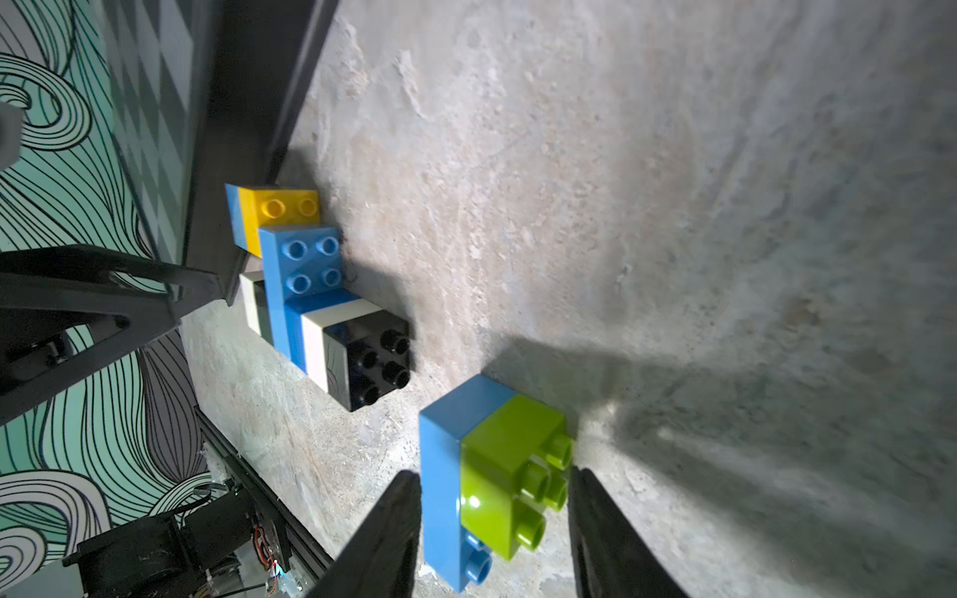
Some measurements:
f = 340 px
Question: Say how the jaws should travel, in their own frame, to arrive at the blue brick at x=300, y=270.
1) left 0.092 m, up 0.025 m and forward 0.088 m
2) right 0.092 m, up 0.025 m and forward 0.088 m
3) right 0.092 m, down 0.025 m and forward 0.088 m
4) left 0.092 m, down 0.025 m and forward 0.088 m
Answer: 1

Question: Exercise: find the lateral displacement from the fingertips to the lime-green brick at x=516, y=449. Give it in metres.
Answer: right 0.008 m

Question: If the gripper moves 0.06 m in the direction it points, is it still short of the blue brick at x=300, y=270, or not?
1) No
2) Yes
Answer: 2

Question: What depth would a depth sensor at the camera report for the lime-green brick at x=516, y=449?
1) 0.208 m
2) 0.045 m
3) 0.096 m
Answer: 3

